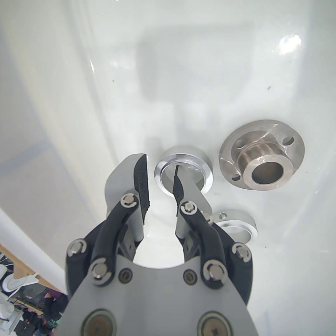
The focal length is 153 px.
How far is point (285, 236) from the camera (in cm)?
15.6
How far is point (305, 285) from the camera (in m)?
0.20
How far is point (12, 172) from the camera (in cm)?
12.1
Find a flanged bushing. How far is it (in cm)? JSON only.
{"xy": [261, 156], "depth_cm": 9.2}
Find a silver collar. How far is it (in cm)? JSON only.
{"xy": [245, 219], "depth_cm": 14.5}
